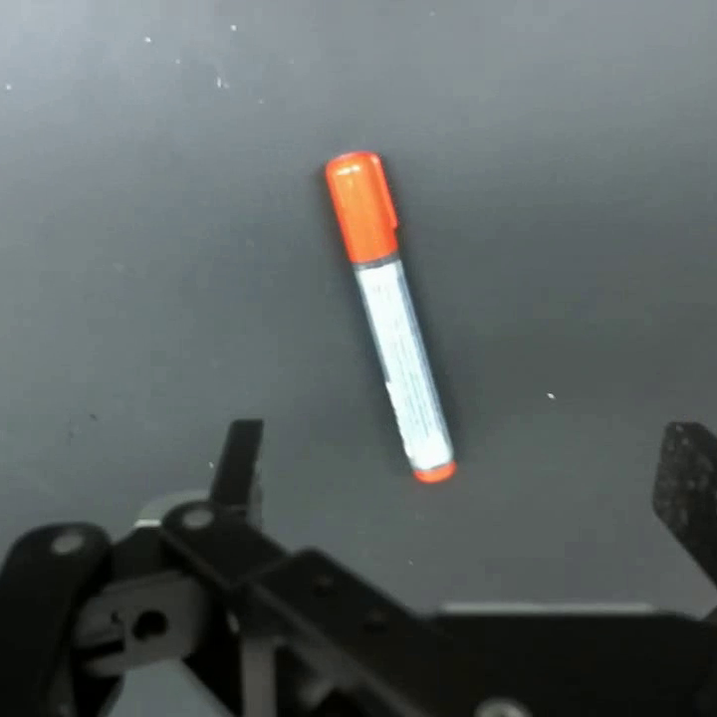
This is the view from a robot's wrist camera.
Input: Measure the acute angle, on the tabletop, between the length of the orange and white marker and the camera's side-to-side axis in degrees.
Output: 74 deg
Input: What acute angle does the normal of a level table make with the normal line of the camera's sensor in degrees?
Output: 21 deg
